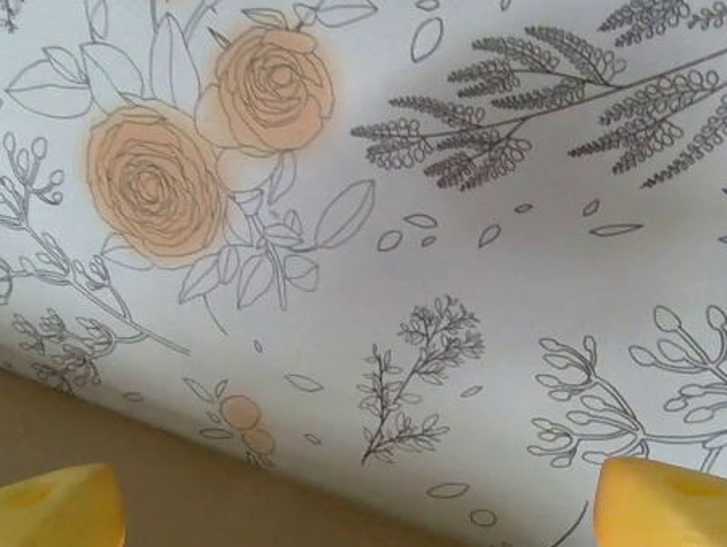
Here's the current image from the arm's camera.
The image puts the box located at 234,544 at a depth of 6.0 inches.
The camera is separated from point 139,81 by 5.5 inches.
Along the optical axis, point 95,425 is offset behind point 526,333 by 1.9 inches.
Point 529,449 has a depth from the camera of 5.8 inches.
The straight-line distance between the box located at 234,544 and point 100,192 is 3.7 inches.
